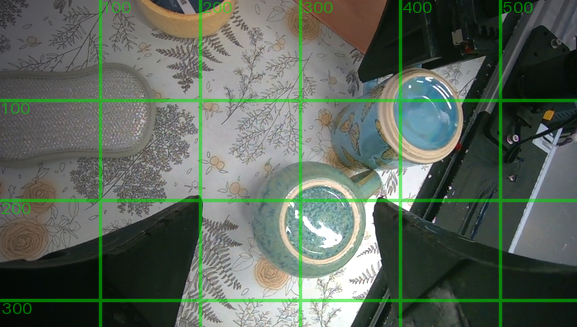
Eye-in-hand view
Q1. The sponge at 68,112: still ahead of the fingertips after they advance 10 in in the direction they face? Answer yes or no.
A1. No

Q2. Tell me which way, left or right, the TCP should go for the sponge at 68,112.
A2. Should be left.

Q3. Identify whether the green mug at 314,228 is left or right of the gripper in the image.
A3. Right.

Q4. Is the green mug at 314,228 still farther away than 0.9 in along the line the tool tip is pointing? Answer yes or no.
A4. Yes

